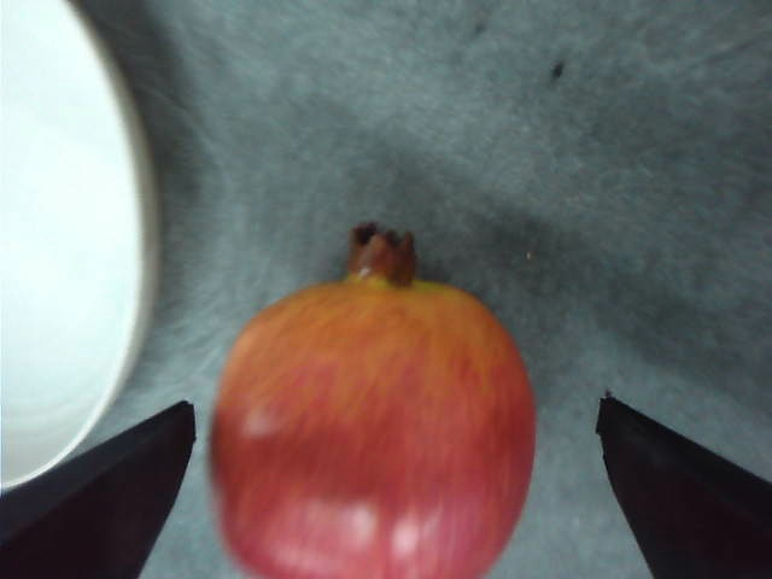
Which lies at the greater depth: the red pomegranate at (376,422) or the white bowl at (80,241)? The white bowl.
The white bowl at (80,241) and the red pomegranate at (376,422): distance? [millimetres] 149 mm.
